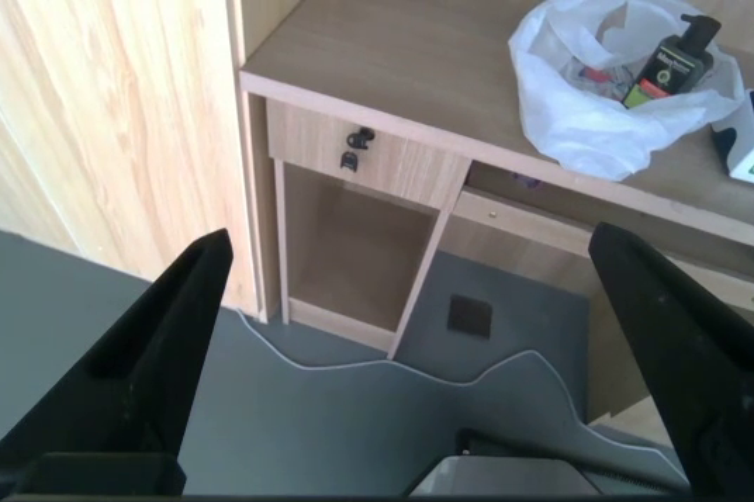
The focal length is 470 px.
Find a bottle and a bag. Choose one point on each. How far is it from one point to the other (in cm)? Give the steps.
Bottle: at (680, 62), depth ≈ 59.7 cm
Bag: at (598, 135), depth ≈ 54.3 cm
Gap across the image ≈ 17.2 cm
Depth gap = 59.7 - 54.3 = 5.4 cm
Straight-line distance = √(gap across the image² + depth gap²) = √(17.2² + 5.4²) = 18.0 cm
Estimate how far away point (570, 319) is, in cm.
127.1
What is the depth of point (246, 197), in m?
0.791
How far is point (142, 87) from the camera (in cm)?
67.7
